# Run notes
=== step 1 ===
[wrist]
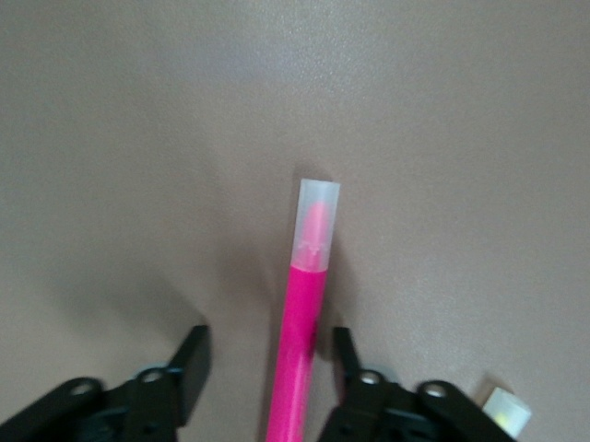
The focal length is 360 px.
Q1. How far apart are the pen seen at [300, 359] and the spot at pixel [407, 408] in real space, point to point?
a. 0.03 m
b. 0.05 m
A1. b. 0.05 m

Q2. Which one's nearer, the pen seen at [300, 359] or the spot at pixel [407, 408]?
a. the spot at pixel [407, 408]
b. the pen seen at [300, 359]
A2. a. the spot at pixel [407, 408]

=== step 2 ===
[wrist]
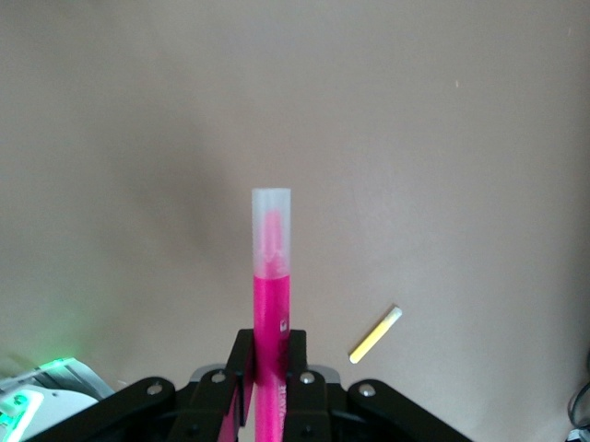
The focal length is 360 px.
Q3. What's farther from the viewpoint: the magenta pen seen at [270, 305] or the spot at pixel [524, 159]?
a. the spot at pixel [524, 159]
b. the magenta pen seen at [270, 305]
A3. a. the spot at pixel [524, 159]

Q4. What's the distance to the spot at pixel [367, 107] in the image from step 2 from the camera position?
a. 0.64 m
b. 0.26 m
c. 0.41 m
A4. c. 0.41 m

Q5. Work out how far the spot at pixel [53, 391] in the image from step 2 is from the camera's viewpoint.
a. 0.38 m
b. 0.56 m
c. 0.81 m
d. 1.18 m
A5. b. 0.56 m

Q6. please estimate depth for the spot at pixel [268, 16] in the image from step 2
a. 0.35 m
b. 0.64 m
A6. a. 0.35 m

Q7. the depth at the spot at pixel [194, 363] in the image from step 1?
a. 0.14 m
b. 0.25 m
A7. a. 0.14 m

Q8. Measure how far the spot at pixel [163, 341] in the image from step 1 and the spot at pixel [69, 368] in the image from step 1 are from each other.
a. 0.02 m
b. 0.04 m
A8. b. 0.04 m

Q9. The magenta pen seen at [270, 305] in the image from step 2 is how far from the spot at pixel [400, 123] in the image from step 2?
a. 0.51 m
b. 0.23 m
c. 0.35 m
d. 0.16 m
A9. c. 0.35 m

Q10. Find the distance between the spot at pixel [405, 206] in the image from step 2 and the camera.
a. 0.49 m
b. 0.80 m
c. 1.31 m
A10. a. 0.49 m

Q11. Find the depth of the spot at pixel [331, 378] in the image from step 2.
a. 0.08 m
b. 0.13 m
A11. b. 0.13 m

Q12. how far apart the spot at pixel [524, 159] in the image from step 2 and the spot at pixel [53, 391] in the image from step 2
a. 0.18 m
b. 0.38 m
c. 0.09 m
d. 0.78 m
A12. d. 0.78 m

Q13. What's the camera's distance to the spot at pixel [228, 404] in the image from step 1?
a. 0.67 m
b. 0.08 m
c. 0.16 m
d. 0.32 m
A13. c. 0.16 m

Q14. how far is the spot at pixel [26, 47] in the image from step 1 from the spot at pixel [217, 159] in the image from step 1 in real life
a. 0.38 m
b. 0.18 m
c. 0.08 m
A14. c. 0.08 m

